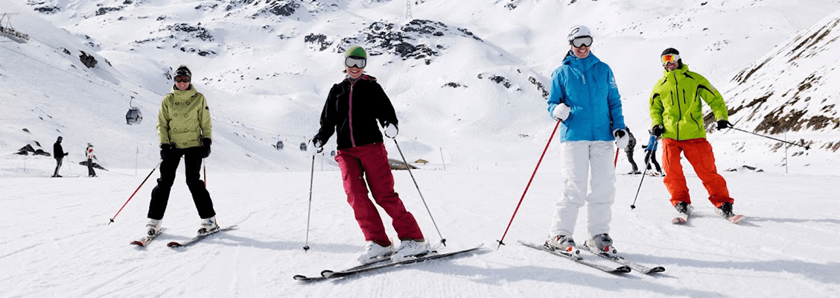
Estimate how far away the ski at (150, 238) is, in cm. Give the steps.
Edges: (130, 244), (166, 228)
True size ≈ 41.4 cm
Apparent size = √((166 - 130)² + (244 - 228)²) = 39 px
Focal length ≈ 460 px
Distance = focal length × true size / apparent size = 460 × 41.4 / 39 = 488.3 cm
